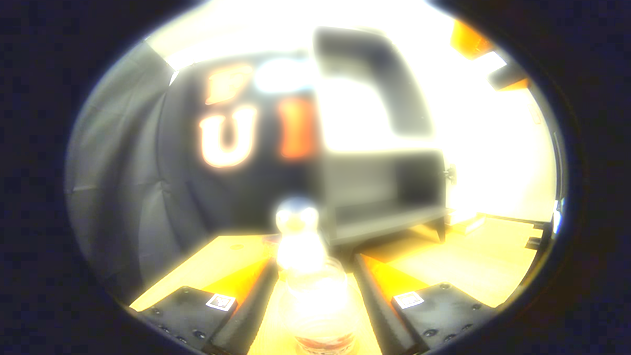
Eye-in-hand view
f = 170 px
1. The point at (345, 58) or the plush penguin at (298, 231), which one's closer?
the plush penguin at (298, 231)
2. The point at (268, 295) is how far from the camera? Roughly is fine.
10 cm
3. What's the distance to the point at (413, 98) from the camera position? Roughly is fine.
45 cm
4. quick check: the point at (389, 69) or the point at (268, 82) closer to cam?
the point at (389, 69)
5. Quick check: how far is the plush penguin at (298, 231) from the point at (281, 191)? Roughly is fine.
41 cm
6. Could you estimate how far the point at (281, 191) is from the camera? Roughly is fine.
73 cm
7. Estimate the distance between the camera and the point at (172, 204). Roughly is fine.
61 cm
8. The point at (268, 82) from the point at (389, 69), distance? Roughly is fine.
63 cm
